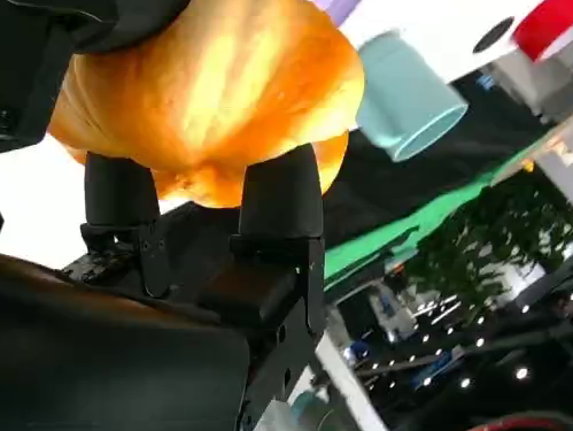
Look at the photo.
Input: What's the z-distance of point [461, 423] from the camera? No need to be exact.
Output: 540 cm
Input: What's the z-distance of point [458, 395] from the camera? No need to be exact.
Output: 537 cm
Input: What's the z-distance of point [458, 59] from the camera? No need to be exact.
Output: 59 cm
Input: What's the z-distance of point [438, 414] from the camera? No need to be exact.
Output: 554 cm
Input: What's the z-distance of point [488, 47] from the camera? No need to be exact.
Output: 61 cm
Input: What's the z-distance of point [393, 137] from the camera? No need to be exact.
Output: 39 cm
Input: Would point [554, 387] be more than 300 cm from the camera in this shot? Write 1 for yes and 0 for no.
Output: 1
